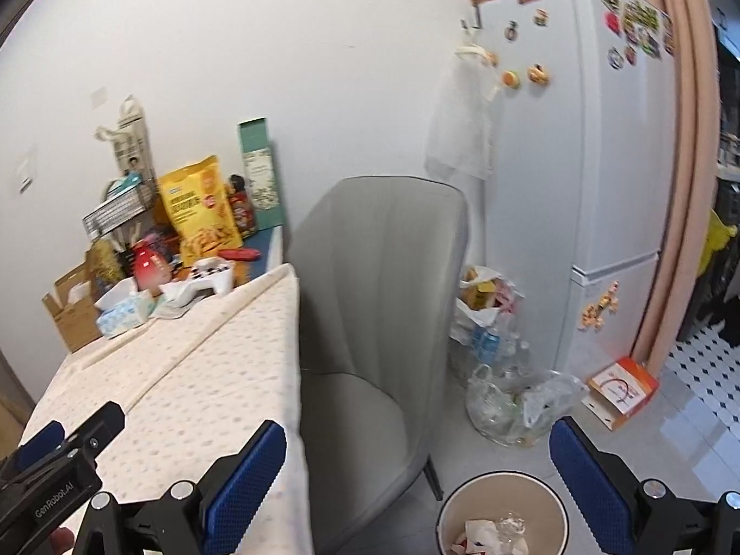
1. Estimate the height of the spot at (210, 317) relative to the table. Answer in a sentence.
It's 2.3 cm up.
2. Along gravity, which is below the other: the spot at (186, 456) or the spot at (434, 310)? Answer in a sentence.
The spot at (186, 456) is lower.
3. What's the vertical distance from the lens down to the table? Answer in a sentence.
It's 28.7 cm up.
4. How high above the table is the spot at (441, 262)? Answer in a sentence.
Its height is 7.2 cm.
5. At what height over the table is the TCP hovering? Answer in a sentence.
I'd estimate 18.2 cm.
